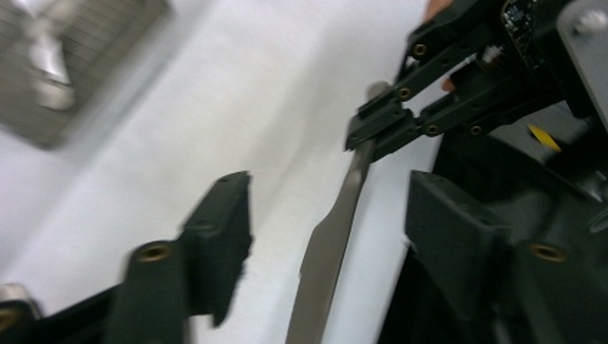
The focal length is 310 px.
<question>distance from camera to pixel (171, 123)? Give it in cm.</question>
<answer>22.5 centimeters</answer>
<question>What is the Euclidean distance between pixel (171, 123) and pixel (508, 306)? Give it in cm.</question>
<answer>22.1 centimeters</answer>
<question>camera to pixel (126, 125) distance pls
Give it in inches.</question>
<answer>8.6 inches</answer>
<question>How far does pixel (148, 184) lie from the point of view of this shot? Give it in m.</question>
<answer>0.208 meters</answer>
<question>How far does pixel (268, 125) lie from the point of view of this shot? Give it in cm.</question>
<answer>23.6 centimeters</answer>
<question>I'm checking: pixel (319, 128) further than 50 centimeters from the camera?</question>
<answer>no</answer>
